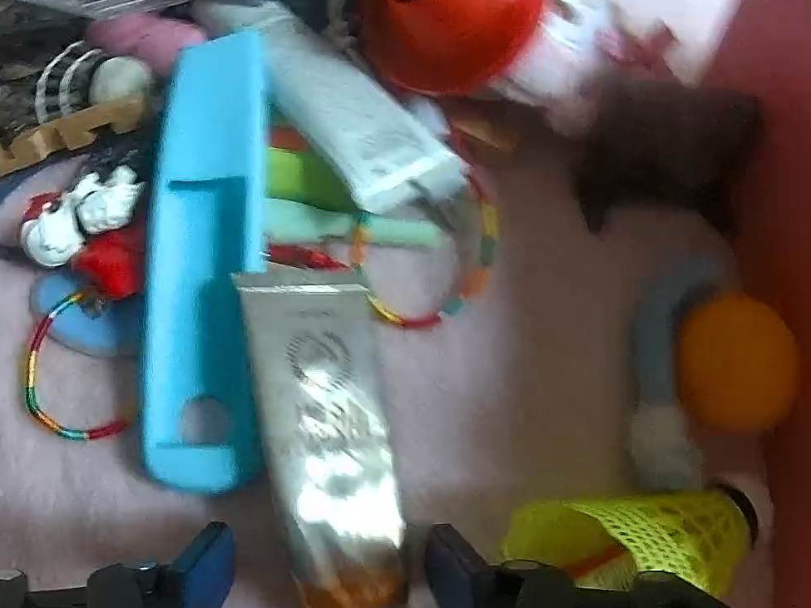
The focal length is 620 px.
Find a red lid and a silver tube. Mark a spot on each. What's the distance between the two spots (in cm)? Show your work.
Red lid: at (451, 7), depth ≈ 15.5 cm
Silver tube: at (308, 323), depth ≈ 16.4 cm
Offset across the image ≈ 10.4 cm
Depth offset = 16.4 - 15.5 = 0.9 cm
Straight-line distance = √(offset across the image² + depth offset²) = √(10.4² + 0.9²) = 10.4 cm
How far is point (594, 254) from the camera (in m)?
0.187
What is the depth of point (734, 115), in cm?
15.5
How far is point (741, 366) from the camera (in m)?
0.146
